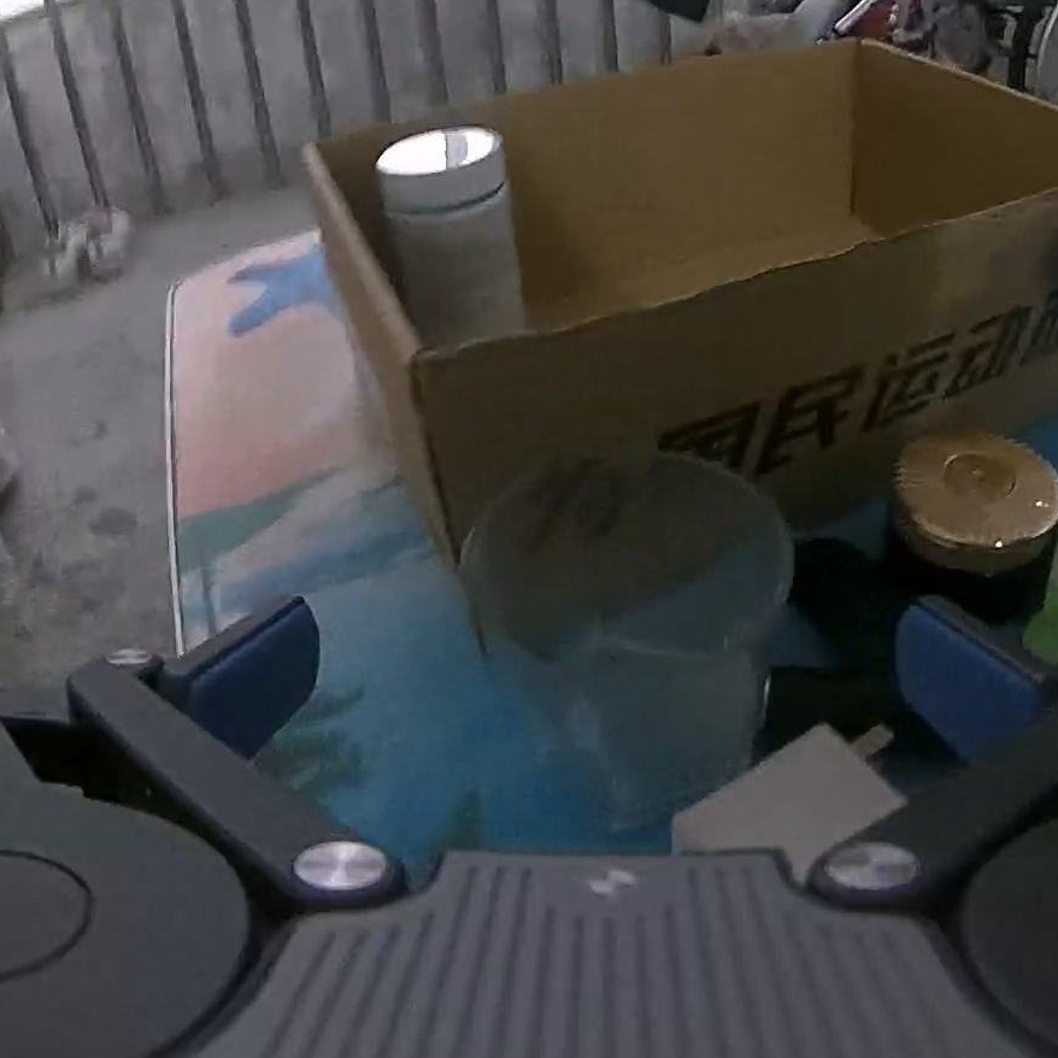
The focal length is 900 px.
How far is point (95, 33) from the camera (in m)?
1.777
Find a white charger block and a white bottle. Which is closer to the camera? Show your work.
White charger block: at (804, 798), depth ~ 20.1 cm
White bottle: at (442, 183), depth ~ 34.4 cm
Comparison: 20.1 < 34.4
Closer: white charger block
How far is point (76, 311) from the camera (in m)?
1.645
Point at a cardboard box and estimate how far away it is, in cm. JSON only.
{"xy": [777, 298], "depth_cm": 24.1}
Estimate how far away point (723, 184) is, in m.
0.479
